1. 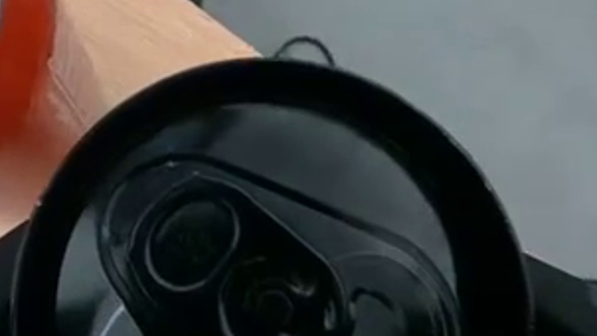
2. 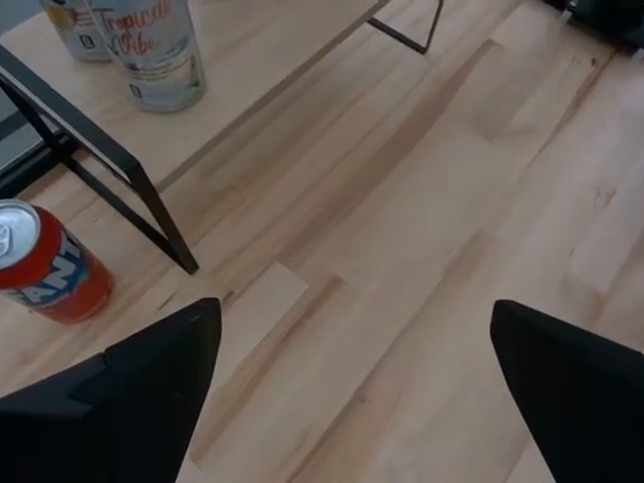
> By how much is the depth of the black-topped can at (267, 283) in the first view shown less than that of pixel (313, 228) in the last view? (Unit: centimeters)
36.9
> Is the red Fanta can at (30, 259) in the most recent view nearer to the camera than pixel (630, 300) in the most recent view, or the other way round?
red Fanta can at (30, 259) in the most recent view
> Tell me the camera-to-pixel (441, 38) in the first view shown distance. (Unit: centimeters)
138.2
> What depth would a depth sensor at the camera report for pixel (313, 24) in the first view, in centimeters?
133.7
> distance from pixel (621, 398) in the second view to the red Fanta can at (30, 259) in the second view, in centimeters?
33.1
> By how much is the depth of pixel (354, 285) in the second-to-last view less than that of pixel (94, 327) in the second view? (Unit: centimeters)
31.1
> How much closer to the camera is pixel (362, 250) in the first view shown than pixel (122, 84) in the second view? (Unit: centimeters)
24.4
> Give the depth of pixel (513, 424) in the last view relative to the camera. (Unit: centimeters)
37.1
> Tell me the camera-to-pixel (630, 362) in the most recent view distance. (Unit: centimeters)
7.1
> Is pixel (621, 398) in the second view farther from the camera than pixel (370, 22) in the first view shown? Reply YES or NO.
NO
